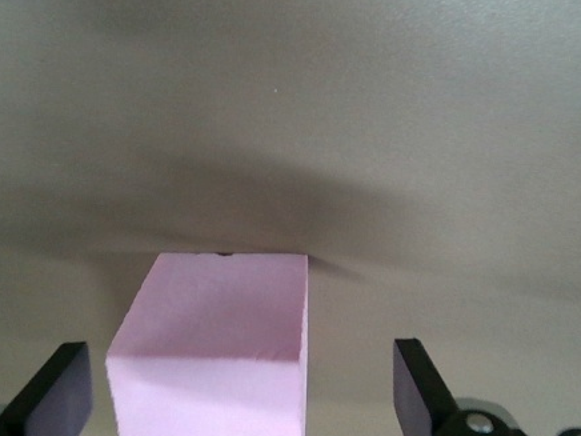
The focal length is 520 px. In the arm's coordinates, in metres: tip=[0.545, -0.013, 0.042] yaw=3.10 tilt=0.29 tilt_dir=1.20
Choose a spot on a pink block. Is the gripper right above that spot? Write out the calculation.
Pink block: pixel (211, 364)
Spot straight below the gripper: (243, 347)
Offset right in the picture ≈ -0.008 m
Offset up in the picture ≈ 0.004 m
Picture right, in the arm's axes = (cos(yaw), sin(yaw)) = (cos(3.10), sin(3.10)) = (-0.999, 0.042)
Picture up, in the arm's axes = (-sin(yaw), cos(yaw)) = (-0.042, -0.999)
Move = offset right · picture right + offset up · picture up = -0.008 · (-0.999, 0.042) + 0.004 · (-0.042, -0.999) = (0.008, -0.004) m
New position = tip + move = (0.545, -0.013) + (0.008, -0.004) = (0.553, -0.017) m
Distance to move = √(0.008² + (-0.004)²) = 0.009 m
Lined up (within 0.02 m)? 0.009 < 0.02, so yes
